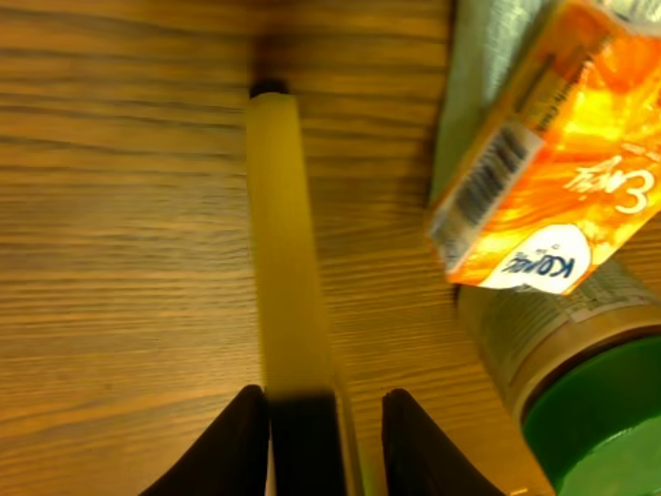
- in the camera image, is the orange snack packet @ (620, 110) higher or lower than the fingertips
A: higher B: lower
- A
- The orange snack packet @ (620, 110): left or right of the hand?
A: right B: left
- A
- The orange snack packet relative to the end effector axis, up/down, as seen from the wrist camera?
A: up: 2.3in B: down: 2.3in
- A
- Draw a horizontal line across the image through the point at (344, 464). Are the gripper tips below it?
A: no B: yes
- A
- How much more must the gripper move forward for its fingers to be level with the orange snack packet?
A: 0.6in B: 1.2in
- B
